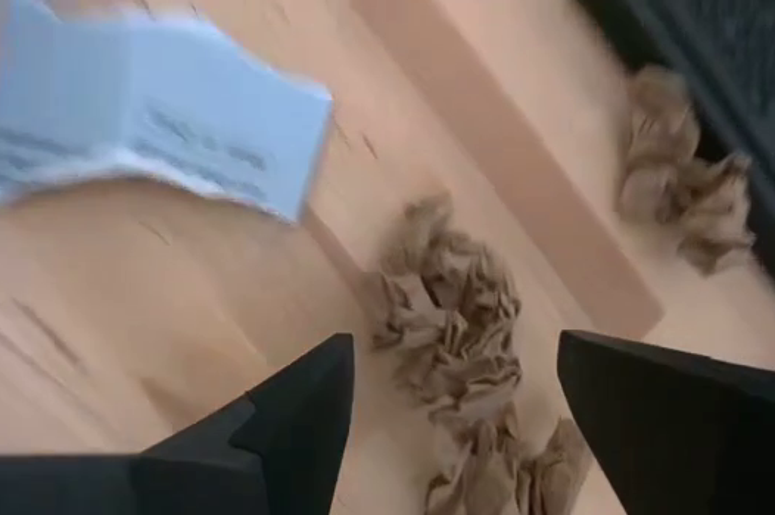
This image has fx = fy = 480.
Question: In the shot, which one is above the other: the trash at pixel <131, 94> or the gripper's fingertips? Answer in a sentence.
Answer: The trash at pixel <131, 94> appears above the gripper's fingertips in the shot.

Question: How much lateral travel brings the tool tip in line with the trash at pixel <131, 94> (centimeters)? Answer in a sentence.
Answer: To line the gripper up with the trash at pixel <131, 94>, it needs to move 9.5 cm to the left.

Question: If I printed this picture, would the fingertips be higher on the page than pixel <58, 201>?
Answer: No.

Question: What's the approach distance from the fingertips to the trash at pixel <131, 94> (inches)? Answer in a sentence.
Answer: The approach-axis offset between the TCP and the trash at pixel <131, 94> is 2.2 in.

